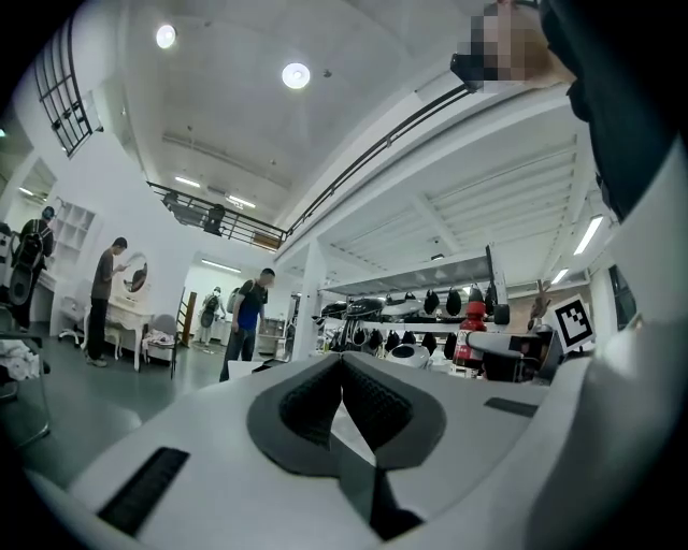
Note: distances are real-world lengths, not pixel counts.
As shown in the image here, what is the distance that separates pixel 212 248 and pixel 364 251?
13.239 feet

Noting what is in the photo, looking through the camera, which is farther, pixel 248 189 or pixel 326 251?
pixel 248 189

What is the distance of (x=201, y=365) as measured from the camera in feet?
7.092

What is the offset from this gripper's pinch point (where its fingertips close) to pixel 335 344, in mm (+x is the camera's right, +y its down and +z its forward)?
(-99, 913, 2057)

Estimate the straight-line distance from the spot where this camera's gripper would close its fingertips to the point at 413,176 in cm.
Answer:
162.3

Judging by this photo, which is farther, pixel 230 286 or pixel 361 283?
pixel 230 286

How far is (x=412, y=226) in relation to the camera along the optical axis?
234.9 centimetres

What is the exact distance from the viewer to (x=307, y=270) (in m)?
2.403

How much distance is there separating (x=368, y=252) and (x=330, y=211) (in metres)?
1.439

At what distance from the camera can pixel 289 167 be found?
4867 millimetres

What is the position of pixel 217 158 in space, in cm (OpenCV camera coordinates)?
(-453.2, -426.9, 425.1)

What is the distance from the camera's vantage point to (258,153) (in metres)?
4.285

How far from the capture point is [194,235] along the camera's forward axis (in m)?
3.301

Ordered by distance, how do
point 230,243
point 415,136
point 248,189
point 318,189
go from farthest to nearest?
point 248,189
point 318,189
point 230,243
point 415,136

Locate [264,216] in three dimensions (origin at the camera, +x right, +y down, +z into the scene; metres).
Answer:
(-3.922, -3.001, 7.502)

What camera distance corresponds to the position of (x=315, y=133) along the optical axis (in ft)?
11.895

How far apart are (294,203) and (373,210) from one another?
15.662 ft

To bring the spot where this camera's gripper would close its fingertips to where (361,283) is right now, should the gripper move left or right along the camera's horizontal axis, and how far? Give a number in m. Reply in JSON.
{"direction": "right", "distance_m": 0.195}

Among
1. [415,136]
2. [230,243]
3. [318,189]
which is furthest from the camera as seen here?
[318,189]

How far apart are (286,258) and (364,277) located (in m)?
2.618

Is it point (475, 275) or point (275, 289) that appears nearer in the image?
point (475, 275)

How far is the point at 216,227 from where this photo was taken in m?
3.873

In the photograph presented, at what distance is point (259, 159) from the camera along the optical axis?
455.5 centimetres

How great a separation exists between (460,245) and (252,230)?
5.514m

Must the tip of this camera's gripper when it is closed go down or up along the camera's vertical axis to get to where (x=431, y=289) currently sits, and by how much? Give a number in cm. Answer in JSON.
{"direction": "down", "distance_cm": 9.7}

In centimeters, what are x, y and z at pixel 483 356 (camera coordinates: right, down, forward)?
(18.8, 10.8, 16.3)

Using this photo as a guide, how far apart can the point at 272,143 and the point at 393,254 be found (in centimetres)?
494.5
